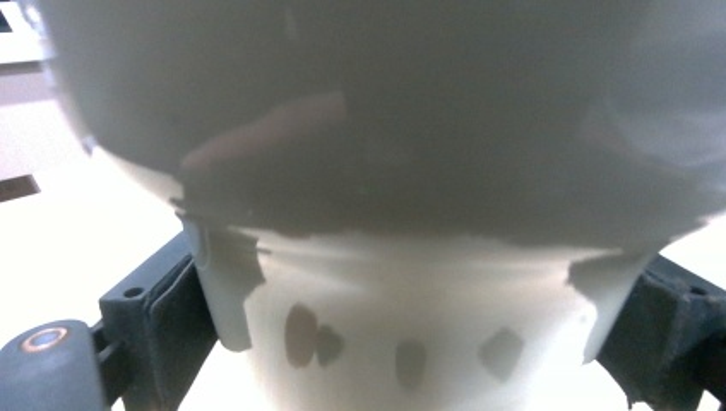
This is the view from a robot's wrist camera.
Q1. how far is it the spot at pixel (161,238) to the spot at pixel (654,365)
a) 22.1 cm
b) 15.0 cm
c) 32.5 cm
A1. c

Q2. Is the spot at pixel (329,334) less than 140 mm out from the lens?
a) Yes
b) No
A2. a

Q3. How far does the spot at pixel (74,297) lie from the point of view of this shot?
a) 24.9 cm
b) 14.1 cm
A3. a

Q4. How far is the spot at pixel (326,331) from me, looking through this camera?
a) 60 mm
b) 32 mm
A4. a

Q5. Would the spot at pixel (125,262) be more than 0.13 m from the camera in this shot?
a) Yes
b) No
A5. a

